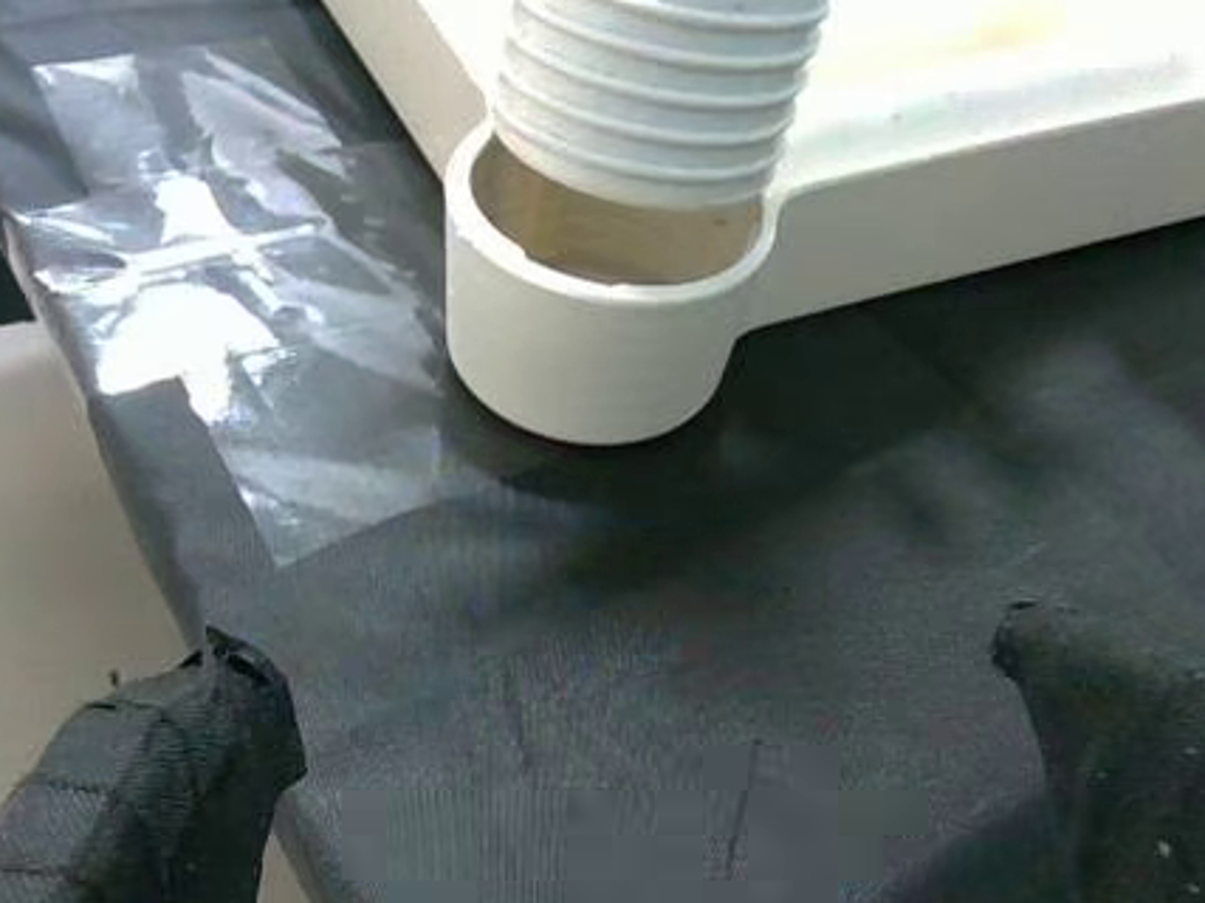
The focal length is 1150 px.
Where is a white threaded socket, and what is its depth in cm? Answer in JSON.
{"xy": [670, 1], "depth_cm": 16.9}
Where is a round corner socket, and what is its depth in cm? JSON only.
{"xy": [596, 311], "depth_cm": 19.7}
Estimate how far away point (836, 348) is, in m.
0.259
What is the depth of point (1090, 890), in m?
0.091
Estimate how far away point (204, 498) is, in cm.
21.1
